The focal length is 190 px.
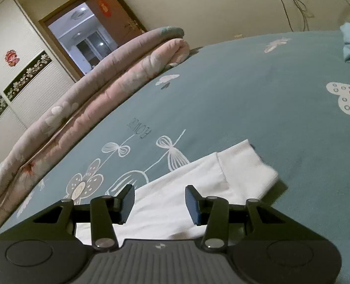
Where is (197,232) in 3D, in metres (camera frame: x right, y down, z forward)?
(0.022, 0.085, 0.157)

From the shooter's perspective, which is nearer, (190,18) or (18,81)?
(190,18)

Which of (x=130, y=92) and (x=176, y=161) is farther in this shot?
(x=130, y=92)

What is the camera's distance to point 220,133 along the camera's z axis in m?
0.266

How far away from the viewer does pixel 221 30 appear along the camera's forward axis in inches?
48.81

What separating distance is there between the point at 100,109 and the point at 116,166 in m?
0.435

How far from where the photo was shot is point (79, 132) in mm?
692

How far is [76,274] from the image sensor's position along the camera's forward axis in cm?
3.7

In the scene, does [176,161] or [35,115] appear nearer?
[176,161]

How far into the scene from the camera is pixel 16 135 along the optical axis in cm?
171.5

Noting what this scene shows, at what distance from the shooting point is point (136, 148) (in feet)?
1.214

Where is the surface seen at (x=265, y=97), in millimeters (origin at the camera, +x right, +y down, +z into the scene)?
(148, -73, 269)

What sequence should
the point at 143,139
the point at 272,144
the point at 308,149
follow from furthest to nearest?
1. the point at 143,139
2. the point at 272,144
3. the point at 308,149

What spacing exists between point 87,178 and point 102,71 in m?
0.494

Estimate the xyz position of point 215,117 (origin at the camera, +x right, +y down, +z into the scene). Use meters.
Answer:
(0.068, -0.041, 0.302)

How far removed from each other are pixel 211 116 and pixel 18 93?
7.913 feet

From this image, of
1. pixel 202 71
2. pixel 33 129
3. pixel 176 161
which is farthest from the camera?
pixel 33 129

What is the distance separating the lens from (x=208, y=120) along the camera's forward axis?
1.013 ft

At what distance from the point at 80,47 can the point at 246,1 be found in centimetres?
274.7

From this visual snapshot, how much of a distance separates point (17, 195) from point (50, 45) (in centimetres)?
199.8

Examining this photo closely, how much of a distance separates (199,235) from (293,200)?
94 millimetres

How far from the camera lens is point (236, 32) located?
113.5 centimetres

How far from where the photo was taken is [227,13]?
3.464 ft
